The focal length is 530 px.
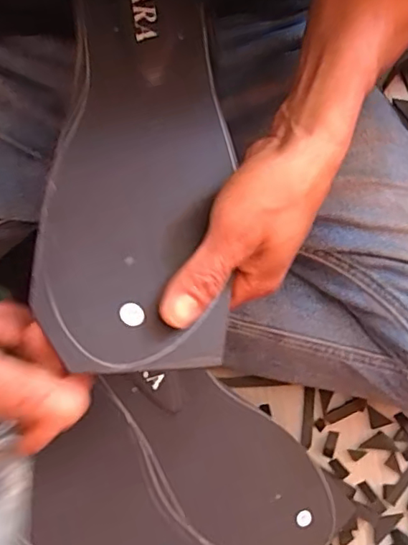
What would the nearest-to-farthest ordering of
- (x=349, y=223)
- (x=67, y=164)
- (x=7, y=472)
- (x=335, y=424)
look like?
(x=7, y=472)
(x=67, y=164)
(x=349, y=223)
(x=335, y=424)

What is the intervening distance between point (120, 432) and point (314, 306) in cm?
17.2

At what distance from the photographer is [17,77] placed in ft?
1.383

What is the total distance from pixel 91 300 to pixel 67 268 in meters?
0.019

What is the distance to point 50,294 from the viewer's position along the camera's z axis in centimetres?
27.1

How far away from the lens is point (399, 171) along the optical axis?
0.385 m

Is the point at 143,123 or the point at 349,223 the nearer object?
the point at 143,123

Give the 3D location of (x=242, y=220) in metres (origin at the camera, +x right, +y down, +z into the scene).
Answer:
(0.021, -0.027, 0.269)

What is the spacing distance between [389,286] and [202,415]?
0.178 metres

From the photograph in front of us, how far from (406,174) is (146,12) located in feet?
0.690

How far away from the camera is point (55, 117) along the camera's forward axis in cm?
42.6

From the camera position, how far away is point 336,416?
1.541 feet

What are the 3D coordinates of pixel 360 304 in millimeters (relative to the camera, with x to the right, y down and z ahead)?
(115, 23, 375)

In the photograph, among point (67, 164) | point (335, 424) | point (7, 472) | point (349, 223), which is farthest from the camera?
point (335, 424)

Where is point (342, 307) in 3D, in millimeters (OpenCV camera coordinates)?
(107, 26, 394)

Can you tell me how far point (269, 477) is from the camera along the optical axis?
1.368 ft

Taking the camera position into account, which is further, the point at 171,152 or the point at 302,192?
the point at 171,152

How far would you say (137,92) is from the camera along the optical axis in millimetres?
309

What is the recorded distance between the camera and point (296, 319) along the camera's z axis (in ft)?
1.326

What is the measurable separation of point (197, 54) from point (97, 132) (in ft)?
0.253

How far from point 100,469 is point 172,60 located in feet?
0.923

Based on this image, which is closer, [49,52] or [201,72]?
[201,72]

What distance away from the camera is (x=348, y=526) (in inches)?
16.55
